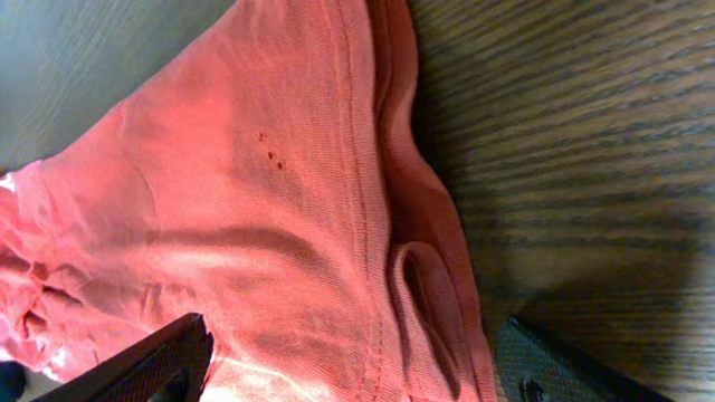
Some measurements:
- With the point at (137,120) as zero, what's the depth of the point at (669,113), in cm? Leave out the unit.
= -12.3
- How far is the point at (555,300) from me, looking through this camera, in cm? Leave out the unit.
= 9.0
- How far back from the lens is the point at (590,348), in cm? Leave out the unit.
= 8.7
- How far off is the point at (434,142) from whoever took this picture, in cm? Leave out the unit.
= 10.3
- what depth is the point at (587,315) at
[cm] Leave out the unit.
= 8.6
